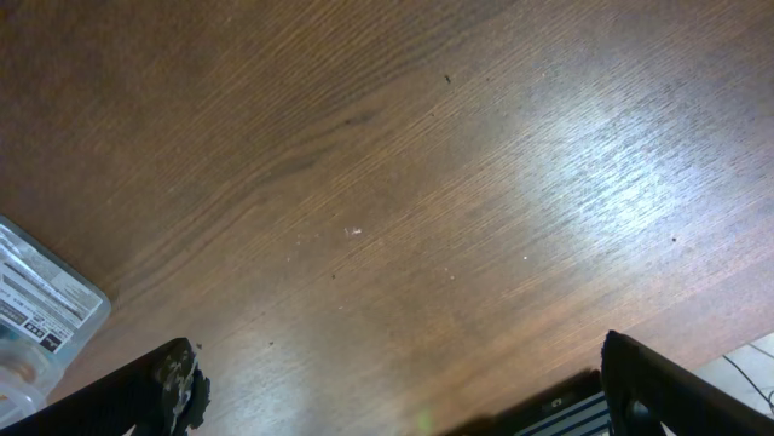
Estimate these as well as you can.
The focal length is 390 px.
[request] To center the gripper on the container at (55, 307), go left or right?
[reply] Left
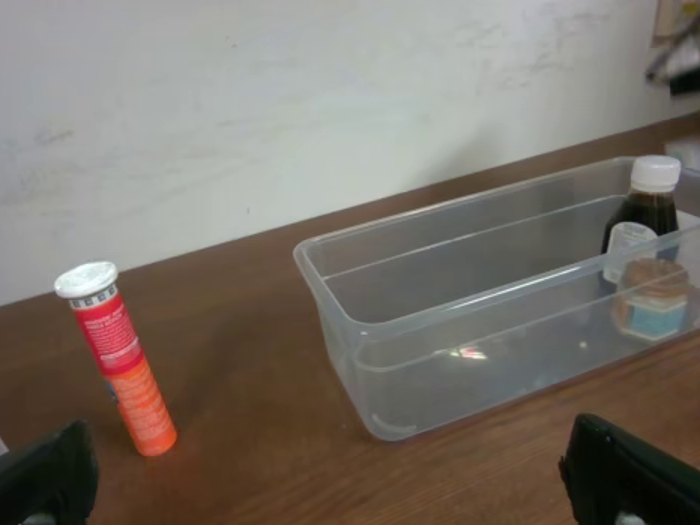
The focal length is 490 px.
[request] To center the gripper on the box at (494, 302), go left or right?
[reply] Right
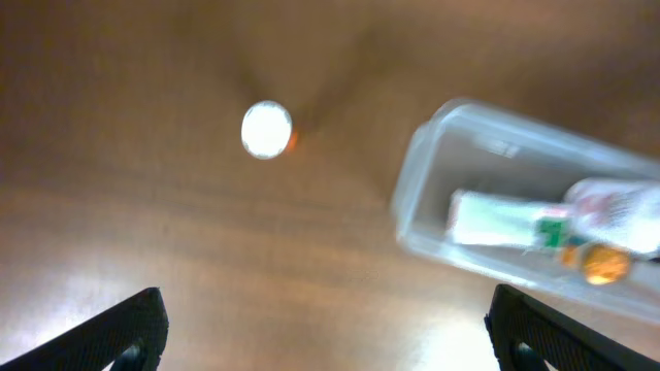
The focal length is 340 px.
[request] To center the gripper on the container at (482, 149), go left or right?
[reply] Right
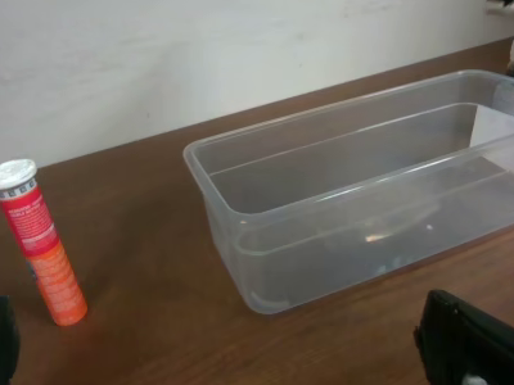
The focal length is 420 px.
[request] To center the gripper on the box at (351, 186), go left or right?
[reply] Right
